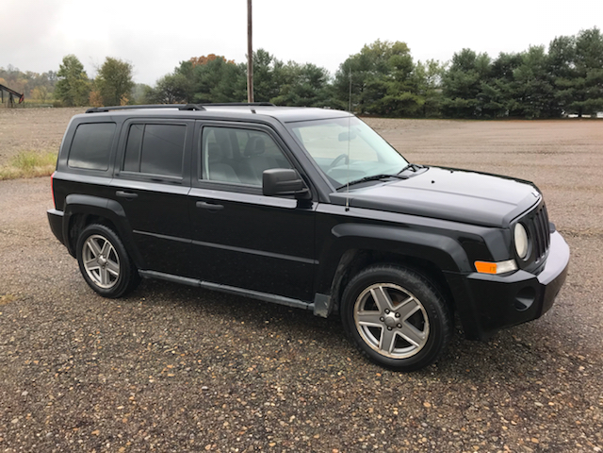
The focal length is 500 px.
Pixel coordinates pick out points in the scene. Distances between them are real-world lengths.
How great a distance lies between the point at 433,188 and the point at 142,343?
2.66 m

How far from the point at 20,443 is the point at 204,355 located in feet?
4.43

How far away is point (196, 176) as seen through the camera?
4.27 meters

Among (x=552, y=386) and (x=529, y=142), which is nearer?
(x=552, y=386)

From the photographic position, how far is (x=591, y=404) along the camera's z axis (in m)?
3.15

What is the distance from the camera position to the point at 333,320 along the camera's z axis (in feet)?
14.8

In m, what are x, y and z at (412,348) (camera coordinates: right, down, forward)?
(0.78, 0.86, 3.54)

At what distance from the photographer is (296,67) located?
57125mm

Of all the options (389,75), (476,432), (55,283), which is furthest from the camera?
(389,75)

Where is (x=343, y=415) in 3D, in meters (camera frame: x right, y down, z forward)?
(0.26, 1.18, 3.13)

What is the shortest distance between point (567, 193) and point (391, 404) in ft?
28.4

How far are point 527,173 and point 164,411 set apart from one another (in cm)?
1252

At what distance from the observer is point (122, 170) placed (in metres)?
4.71

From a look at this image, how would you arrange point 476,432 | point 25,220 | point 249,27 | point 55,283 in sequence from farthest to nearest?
point 249,27 → point 25,220 → point 55,283 → point 476,432

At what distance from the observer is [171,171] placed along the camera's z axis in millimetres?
4402

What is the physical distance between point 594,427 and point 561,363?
741 mm

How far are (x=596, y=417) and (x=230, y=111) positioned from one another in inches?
135

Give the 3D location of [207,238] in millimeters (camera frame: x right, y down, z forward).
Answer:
(-795, 100, 4246)

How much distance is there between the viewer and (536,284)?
127 inches

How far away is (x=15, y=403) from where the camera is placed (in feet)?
10.9

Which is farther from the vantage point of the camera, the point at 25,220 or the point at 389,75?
the point at 389,75

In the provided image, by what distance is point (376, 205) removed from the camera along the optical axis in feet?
11.5
